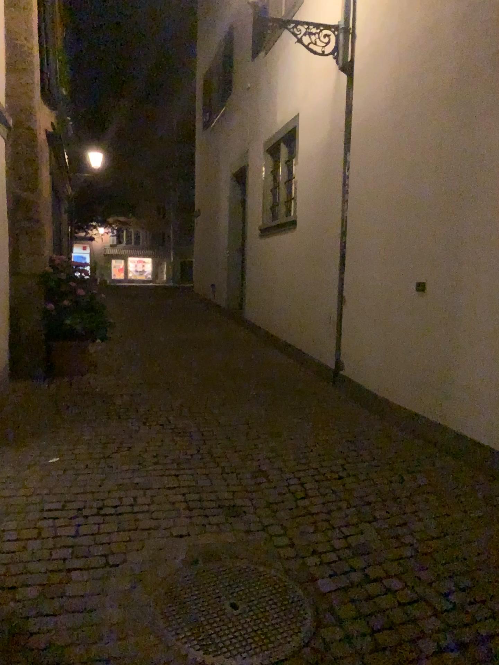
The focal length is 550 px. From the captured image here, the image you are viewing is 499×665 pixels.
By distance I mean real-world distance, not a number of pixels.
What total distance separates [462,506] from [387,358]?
176 cm

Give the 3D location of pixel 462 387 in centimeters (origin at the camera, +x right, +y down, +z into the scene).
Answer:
(154, 44, 398)

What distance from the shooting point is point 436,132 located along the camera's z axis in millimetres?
4250

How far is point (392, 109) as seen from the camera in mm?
4664

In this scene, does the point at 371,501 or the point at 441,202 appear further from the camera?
the point at 441,202

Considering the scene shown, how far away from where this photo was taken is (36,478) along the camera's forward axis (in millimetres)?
3555

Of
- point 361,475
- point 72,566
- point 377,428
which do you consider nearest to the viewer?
point 72,566

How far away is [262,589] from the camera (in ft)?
8.49

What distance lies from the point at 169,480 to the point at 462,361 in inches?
87.8

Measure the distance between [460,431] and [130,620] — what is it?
2.69m

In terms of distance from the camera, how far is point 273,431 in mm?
4660

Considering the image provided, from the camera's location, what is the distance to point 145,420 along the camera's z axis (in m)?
4.82

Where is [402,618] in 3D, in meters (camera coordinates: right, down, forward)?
(0.66, 1.26, 2.38)

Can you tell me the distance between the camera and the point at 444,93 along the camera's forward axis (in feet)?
13.7

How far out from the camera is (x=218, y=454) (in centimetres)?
416

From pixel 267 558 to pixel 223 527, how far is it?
366 mm

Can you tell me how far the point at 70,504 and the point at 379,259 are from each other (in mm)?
3193

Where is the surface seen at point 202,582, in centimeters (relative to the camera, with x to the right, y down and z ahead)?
(-22, 121, 262)

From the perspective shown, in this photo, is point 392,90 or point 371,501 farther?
point 392,90

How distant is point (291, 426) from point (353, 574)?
2094 millimetres

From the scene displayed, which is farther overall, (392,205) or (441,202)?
(392,205)

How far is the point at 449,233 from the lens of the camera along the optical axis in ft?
13.5

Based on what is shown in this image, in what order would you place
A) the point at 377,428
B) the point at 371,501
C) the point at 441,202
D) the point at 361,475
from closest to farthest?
1. the point at 371,501
2. the point at 361,475
3. the point at 441,202
4. the point at 377,428
